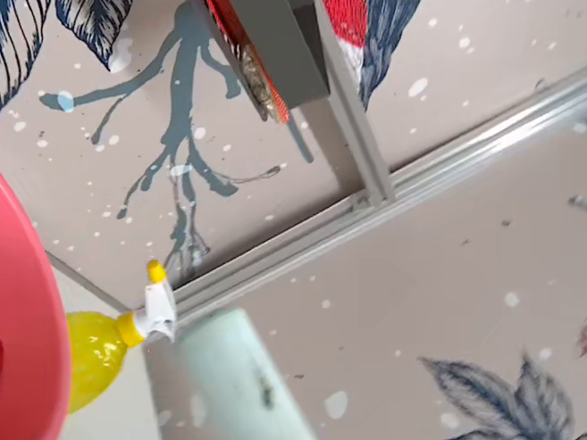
distance from camera to point x=129, y=211? Roughly is fine. 82 centimeters.
What distance is there between point x=546, y=356 and point x=99, y=87? Roughly is fine. 60 centimeters.
Can you tell me which is farther away, point x=99, y=87 or point x=494, y=46? Point x=494, y=46.
What is the depth value of point x=313, y=169? Roughly is fine. 91 centimeters.
Camera-to-point x=1, y=84 range? Roughly is fine. 59 centimeters.
From where this photo was taken, how far away is point x=410, y=372? Roughly is fine. 84 centimeters.
In three-dimensional space, how far apart are point x=494, y=46 and point x=1, y=84? Roughly is fine. 60 centimeters.
